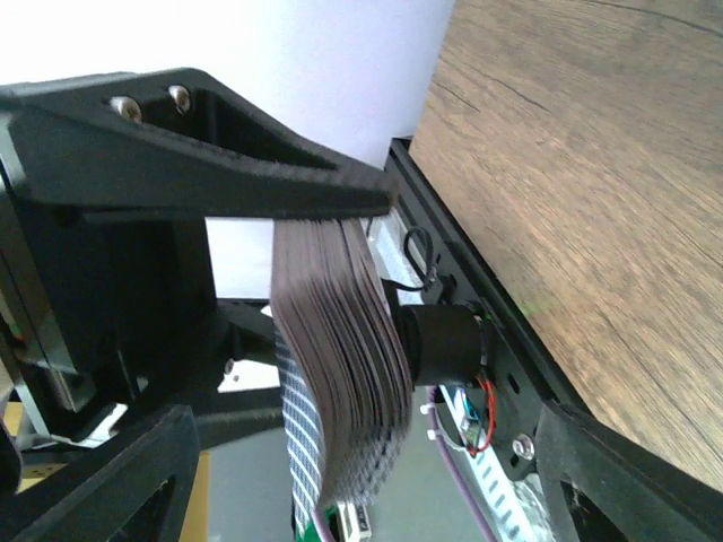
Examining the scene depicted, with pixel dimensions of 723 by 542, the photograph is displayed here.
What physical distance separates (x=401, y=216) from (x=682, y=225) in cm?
33.6

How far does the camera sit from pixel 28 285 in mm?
102

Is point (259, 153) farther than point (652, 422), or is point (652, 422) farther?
point (652, 422)

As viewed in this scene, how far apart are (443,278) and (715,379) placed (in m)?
0.225

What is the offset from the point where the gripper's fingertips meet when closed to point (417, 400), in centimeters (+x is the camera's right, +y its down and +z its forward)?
(5.9, 10.0, 36.3)

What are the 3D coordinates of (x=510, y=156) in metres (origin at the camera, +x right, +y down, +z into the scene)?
(0.113, -0.086, 0.330)

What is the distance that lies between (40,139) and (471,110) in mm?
356

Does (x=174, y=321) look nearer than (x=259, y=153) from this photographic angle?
No

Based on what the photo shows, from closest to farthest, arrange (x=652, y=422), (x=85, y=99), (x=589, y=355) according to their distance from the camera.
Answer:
(x=85, y=99) < (x=652, y=422) < (x=589, y=355)

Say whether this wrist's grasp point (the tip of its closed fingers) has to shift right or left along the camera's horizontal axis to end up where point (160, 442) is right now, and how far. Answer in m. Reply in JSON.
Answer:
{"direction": "left", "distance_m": 0.037}

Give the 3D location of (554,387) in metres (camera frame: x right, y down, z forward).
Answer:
(0.123, 0.074, 0.277)

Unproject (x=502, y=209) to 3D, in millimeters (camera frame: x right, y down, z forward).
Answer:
(109, -47, 337)

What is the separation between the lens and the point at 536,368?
292 mm

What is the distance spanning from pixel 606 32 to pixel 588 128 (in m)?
0.053

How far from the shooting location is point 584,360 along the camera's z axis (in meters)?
0.257

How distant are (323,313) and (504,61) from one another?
33.5 cm

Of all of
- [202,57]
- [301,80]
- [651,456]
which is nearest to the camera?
[651,456]

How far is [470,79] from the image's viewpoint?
1.264 feet

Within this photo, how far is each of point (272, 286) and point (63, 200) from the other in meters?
0.052

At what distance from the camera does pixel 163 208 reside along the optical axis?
0.093 meters

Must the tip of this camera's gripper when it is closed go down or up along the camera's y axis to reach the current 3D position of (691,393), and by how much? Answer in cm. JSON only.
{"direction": "down", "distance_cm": 2.1}

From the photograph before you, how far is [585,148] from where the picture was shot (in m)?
0.260

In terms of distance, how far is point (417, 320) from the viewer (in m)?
0.318

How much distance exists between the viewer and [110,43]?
0.421 m

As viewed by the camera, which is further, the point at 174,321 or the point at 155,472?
the point at 174,321

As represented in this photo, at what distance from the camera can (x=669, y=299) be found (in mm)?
210

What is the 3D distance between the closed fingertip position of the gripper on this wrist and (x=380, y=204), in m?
0.049
